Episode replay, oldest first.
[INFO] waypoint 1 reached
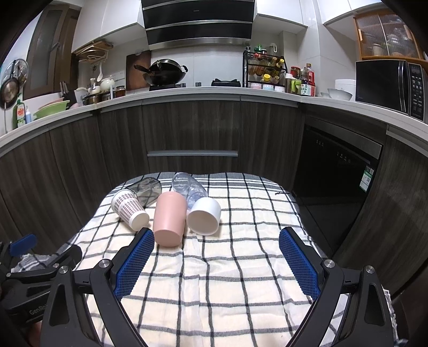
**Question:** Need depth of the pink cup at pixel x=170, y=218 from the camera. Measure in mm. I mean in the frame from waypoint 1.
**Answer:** 303

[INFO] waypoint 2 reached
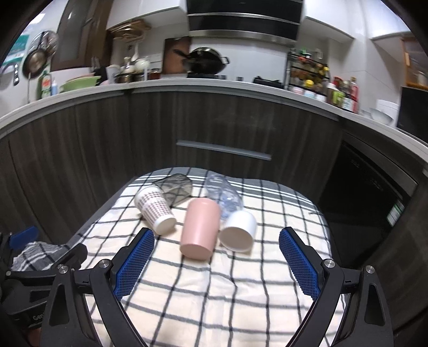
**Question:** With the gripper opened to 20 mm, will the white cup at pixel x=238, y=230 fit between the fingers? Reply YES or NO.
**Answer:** NO

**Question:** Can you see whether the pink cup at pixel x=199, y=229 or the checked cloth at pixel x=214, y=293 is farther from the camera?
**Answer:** pink cup

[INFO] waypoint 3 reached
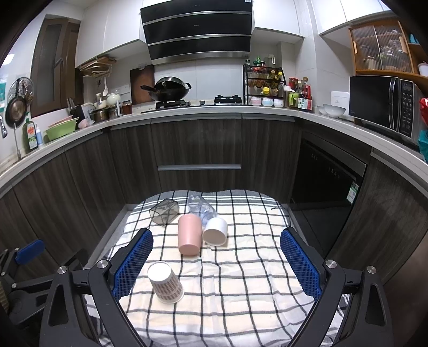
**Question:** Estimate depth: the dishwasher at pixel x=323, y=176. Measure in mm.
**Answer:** 717

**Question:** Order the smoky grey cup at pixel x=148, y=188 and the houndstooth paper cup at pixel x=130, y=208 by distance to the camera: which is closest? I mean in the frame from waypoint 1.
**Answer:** houndstooth paper cup

